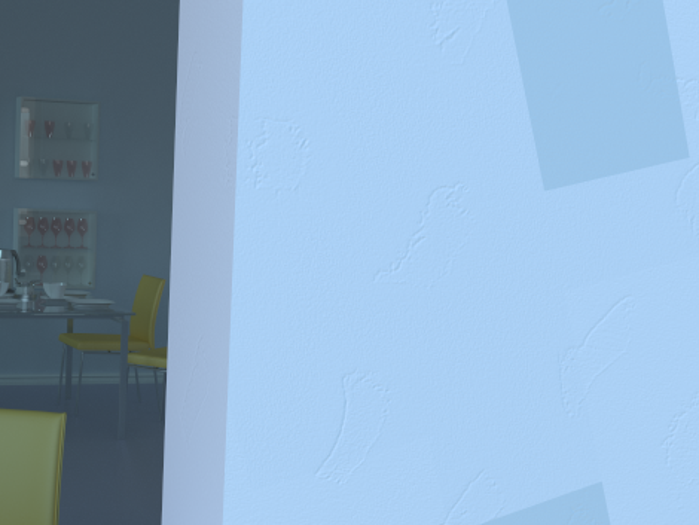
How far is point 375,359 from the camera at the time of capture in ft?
4.24

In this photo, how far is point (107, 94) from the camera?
25.0ft

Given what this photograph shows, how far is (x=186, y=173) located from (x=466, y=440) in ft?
1.30

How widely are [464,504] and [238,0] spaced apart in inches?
21.6

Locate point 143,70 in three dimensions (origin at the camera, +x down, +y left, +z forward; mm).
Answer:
(-1119, 1204, 7689)

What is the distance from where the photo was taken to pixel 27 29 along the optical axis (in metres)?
7.40

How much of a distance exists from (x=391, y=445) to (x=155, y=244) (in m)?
6.60

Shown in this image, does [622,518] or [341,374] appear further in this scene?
[622,518]

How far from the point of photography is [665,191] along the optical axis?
55.9 inches

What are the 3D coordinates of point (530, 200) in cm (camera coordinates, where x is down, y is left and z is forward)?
(-6, -18, 135)

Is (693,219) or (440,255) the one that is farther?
(693,219)

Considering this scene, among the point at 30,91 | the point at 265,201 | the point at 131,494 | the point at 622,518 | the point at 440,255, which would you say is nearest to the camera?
the point at 265,201

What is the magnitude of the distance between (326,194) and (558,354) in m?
0.31

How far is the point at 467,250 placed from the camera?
1326mm

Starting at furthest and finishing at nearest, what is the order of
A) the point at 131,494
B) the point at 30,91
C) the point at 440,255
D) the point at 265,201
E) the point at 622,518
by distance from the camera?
1. the point at 30,91
2. the point at 131,494
3. the point at 622,518
4. the point at 440,255
5. the point at 265,201

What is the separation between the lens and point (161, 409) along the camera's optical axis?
655 cm

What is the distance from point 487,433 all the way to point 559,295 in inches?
6.4

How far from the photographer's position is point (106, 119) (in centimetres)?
762

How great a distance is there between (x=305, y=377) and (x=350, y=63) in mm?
302

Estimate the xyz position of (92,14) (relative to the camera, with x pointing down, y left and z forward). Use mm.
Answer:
(-1423, 1472, 7543)

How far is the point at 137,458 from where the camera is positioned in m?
5.64

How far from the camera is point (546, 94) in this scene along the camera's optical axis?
1.35 meters

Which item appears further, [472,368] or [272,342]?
[472,368]
